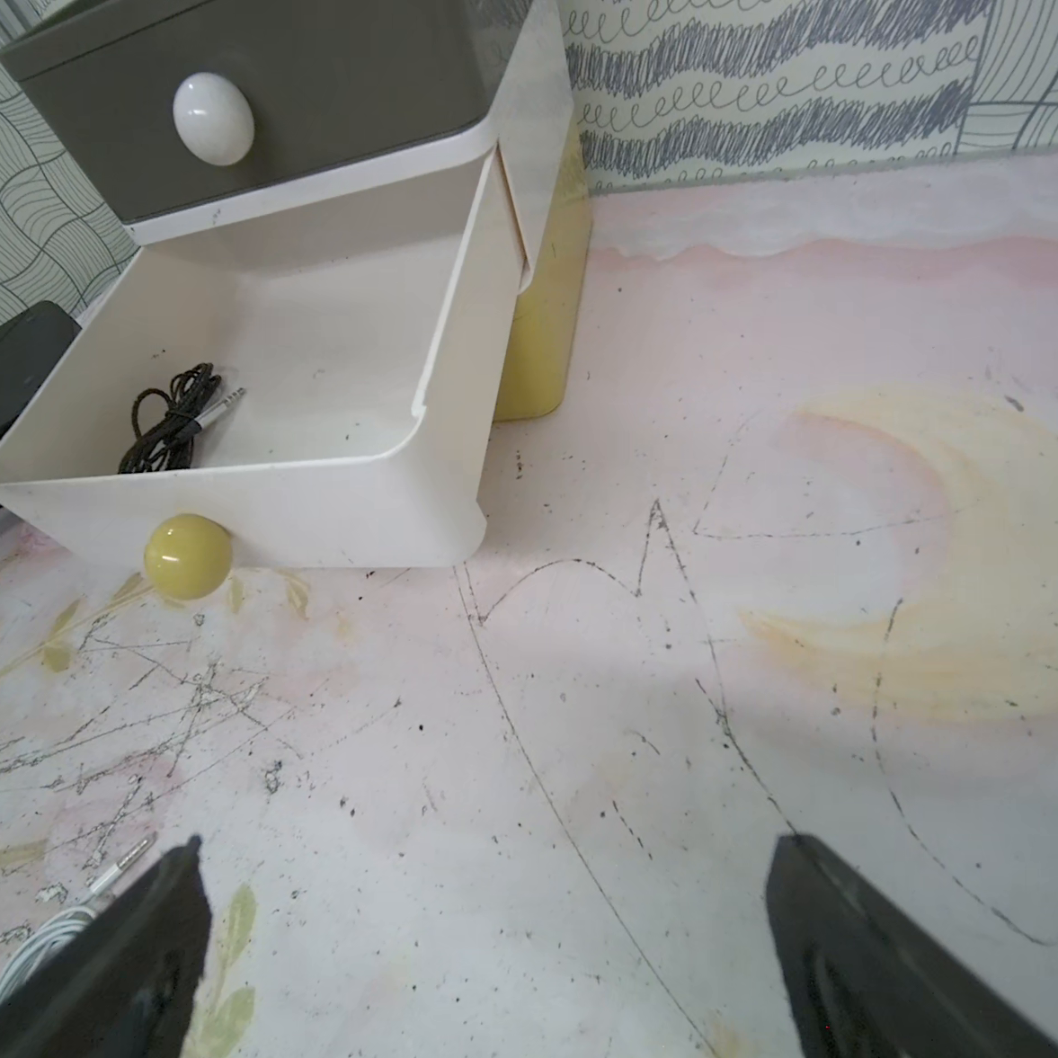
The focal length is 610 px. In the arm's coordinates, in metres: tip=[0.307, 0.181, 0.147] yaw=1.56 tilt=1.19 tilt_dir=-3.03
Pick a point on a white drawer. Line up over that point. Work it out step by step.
White drawer: pixel (346, 301)
Where the gripper would land: (606, 982)
Error right in the picture ≈ -0.092 m
Error up in the picture ≈ 0.268 m
Picture right, in the arm's axes = (cos(yaw), sin(yaw)) = (cos(1.56), sin(1.56)) = (0.011, 1.000)
Picture up, in the arm's axes = (-sin(yaw), cos(yaw)) = (-1.000, 0.011)
Move = error right × picture right + error up × picture up = -0.092 × (0.011, 1.000) + 0.268 × (-1.000, 0.011) = (-0.269, -0.089) m
New position = tip + move = (0.307, 0.181) + (-0.269, -0.089) = (0.038, 0.092) m
Distance to move = √((-0.269)² + (-0.089)²) = 0.283 m
Already lined up (within 0.02 m)? 0.283 ≥ 0.02, so no
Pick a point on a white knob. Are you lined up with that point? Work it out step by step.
White knob: pixel (215, 118)
Where the gripper would land: (606, 982)
Error right in the picture ≈ -0.093 m
Error up in the picture ≈ 0.232 m
Picture right, in the arm's axes = (cos(yaw), sin(yaw)) = (cos(1.56), sin(1.56)) = (0.011, 1.000)
Picture up, in the arm's axes = (-sin(yaw), cos(yaw)) = (-1.000, 0.011)
Move = error right × picture right + error up × picture up = -0.093 × (0.011, 1.000) + 0.232 × (-1.000, 0.011) = (-0.233, -0.090) m
New position = tip + move = (0.307, 0.181) + (-0.233, -0.090) = (0.074, 0.091) m
Distance to move = √((-0.233)² + (-0.090)²) = 0.250 m
Lined up (within 0.02 m)? 0.250 ≥ 0.02, so no
